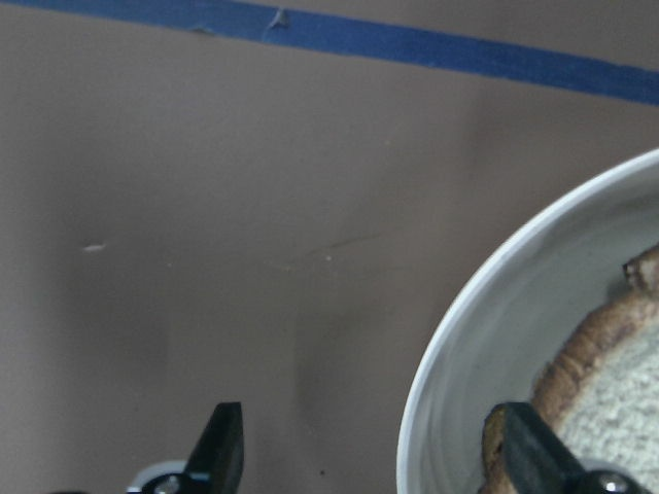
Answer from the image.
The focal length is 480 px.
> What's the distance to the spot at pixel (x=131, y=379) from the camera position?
0.166 m.
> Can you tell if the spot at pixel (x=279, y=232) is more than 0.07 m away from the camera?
Yes
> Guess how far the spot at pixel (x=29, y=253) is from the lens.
0.152 m from the camera.
